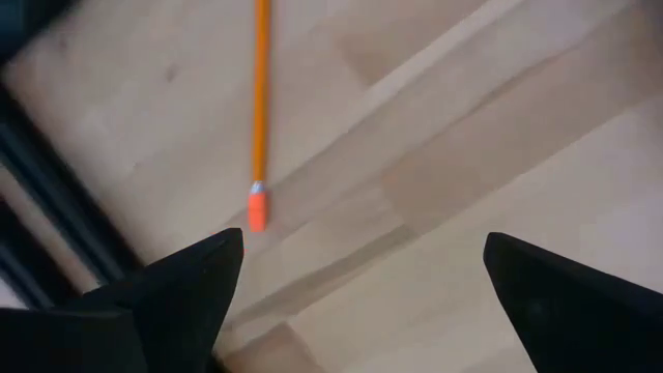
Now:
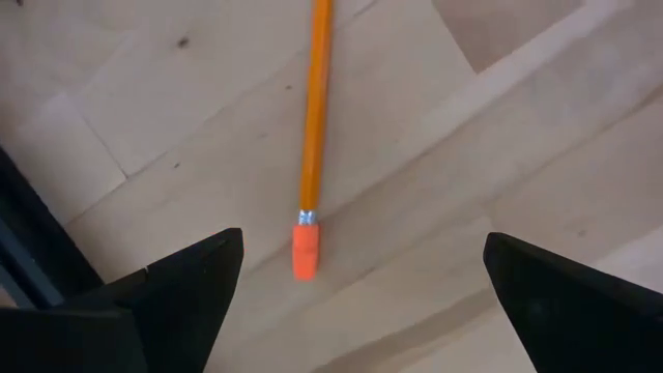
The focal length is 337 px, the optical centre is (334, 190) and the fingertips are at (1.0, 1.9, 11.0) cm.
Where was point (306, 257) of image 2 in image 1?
[258, 215]
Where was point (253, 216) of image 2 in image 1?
[222, 188]
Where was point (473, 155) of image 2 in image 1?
[367, 144]
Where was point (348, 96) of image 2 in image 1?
[282, 103]
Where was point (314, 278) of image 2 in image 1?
[264, 229]
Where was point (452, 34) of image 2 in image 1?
[346, 63]
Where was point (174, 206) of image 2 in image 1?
[168, 185]
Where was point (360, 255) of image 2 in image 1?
[296, 212]
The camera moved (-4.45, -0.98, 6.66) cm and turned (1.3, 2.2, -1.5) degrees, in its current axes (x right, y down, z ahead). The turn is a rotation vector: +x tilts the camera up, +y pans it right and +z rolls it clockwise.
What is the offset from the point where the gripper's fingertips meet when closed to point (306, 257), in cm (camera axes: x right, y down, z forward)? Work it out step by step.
Same point in image 1: (258, 215)
Lens distortion: small
With the camera's turn undone = (258, 215) rotated by (-1.3, -2.2, 1.5) degrees = (243, 221)
Disparity in x = 243 - 306 = -63 px
Pixels from centre = 243 - 334 = -91 px
Depth = (focal length · move right - pixels from centre · move ahead) / disparity = (337 · (-4.45) - (-91) · 6.66) / (-63) = (-1499.65 - (-606.06)) / (-63) = -893.59 / (-63) = 14.2 cm
Right of the camera = (x - centre x) · depth / focal length = (306 - 334) · 14.2 / 337 = -1.2 cm
Down from the camera = (y - centre y) · depth / focal length = (257 - 190) · 14.2 / 337 = 2.8 cm
Offset = (right, down, depth) - fingertips = (-1.2, 2.8, 14.2) - (1.0, 1.9, 11.0) = (-2.2, 0.9, 3.2) cm
Between the fingers? no
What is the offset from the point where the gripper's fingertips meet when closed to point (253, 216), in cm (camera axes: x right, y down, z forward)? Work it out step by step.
Same point in image 1: (222, 188)
Lens distortion: small
With the camera's turn undone = (222, 188) rotated by (-1.3, -2.2, 1.5) degrees = (207, 193)
Disparity in x = 207 - 253 = -46 px
Pixels from centre = 207 - 334 = -127 px
Depth = (focal length · move right - pixels from centre · move ahead) / disparity = (337 · (-4.45) - (-127) · 6.66) / (-46) = (-1499.65 - (-845.82)) / (-46) = -653.83 / (-46) = 14.2 cm
Right of the camera = (x - centre x) · depth / focal length = (253 - 334) · 14.2 / 337 = -3.4 cm
Down from the camera = (y - centre y) · depth / focal length = (216 - 190) · 14.2 / 337 = 1.1 cm
Offset = (right, down, depth) - fingertips = (-3.4, 1.1, 14.2) - (1.0, 1.9, 11.0) = (-4.4, -0.8, 3.2) cm
Between the fingers? no
